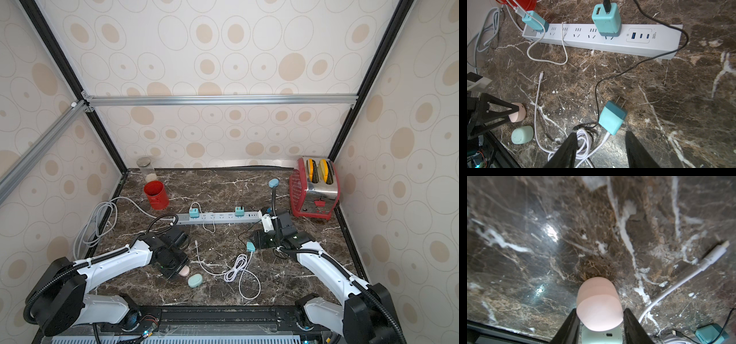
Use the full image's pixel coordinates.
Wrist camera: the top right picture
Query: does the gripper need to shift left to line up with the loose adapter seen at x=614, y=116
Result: no
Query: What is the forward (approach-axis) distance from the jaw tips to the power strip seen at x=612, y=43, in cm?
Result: 13.5 centimetres
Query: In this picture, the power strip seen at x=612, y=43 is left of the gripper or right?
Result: right
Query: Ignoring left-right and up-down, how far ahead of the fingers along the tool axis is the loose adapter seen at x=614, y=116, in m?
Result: 0.062 metres
